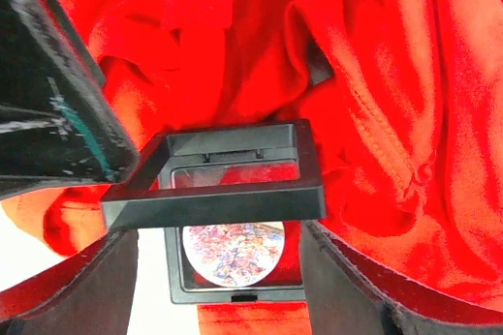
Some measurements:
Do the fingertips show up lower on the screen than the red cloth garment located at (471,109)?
Yes

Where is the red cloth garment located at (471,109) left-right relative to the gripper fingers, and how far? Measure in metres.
Right by 0.088 m

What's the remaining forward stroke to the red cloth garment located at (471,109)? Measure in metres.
Roughly 0.029 m

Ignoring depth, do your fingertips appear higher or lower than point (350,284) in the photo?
Higher

